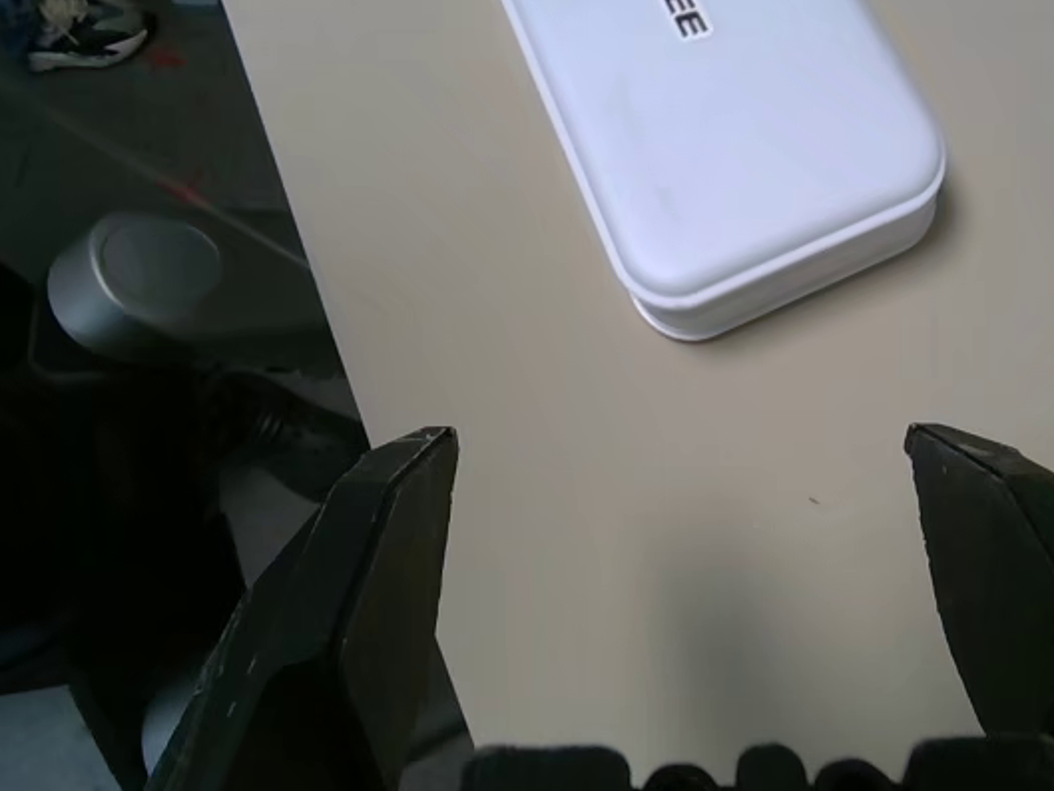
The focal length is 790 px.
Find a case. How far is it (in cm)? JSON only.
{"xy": [734, 122], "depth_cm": 19.8}
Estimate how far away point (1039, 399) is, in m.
0.187
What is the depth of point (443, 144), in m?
0.243
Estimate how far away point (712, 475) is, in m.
0.201
